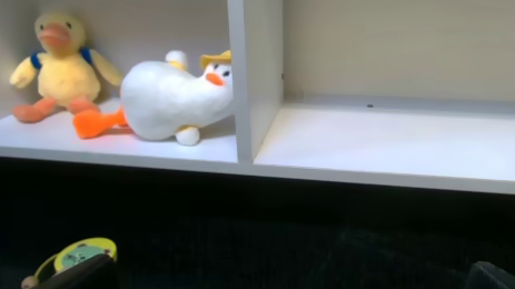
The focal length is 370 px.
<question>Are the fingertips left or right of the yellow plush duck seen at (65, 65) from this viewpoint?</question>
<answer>Right.</answer>
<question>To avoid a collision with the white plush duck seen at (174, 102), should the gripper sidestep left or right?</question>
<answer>Right.</answer>
